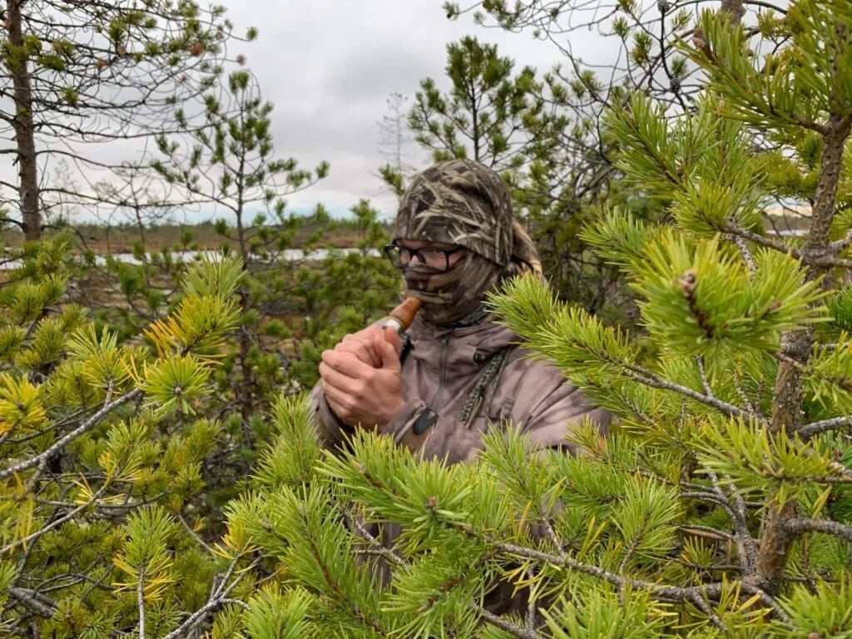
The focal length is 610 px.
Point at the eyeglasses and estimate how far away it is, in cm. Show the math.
Position in the image: (422, 255)
Endpoints: (384, 253), (463, 250)
Size in pixels = √((463 − 384)² + (253 − 250)²) = 79 px
Physical size ≈ 14.5 cm
Distance = focal length × physical size ÷ size in pixels = 610 × 14.5 ÷ 79 = 112.0 cm
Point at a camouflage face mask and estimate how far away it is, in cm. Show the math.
Position in the image: (468, 225)
Endpoints: (459, 160), (464, 318)
Size in pixels = √((464 − 459)² + (318 − 160)²) = 158 px
Physical size ≈ 29.3 cm
Distance = focal length × physical size ÷ size in pixels = 610 × 29.3 ÷ 158 = 113.1 cm
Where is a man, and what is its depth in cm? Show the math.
Position in the image: (449, 333)
Endpoints: (433, 456), (469, 162)
Size in pixels = √((469 − 433)² + (456 − 162)²) = 296 px
Physical size ≈ 53.3 cm
Distance = focal length × physical size ÷ size in pixels = 610 × 53.3 ÷ 296 = 109.8 cm
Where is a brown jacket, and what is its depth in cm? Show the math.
Position in the image: (447, 398)
Endpoints: (319, 431), (605, 411)
Size in pixels = √((605 − 319)² + (431 − 411)²) = 287 px
Physical size ≈ 49.6 cm
Distance = focal length × physical size ÷ size in pixels = 610 × 49.6 ÷ 287 = 105.4 cm
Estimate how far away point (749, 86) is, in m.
0.49
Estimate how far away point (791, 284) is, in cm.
41.0
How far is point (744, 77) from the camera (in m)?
0.48
